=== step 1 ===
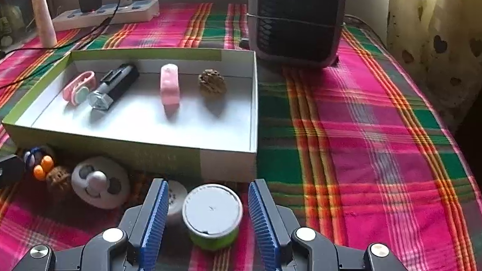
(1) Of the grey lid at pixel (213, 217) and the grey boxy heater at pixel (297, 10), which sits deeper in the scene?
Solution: the grey boxy heater
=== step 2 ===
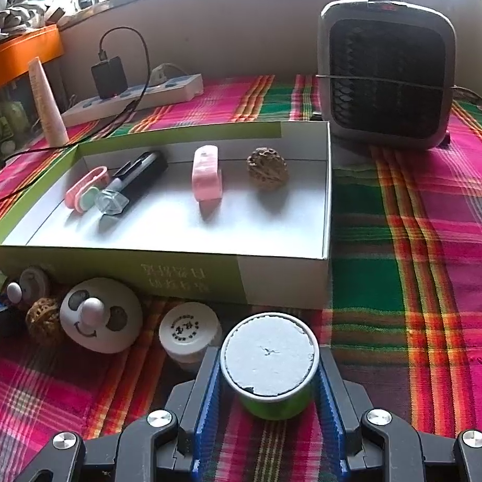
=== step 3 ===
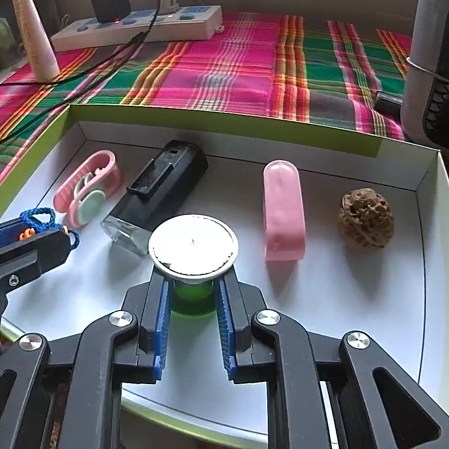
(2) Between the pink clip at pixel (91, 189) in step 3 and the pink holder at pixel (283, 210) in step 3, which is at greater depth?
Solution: the pink clip
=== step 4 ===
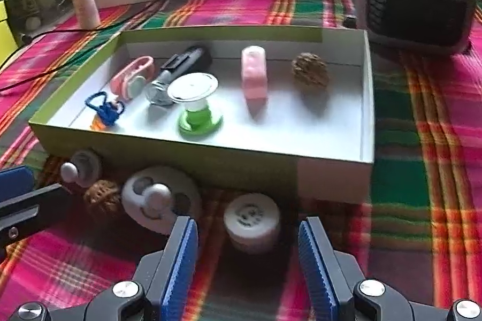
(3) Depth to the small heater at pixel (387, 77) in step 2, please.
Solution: 206 millimeters
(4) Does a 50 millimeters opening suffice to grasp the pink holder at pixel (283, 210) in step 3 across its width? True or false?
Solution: true
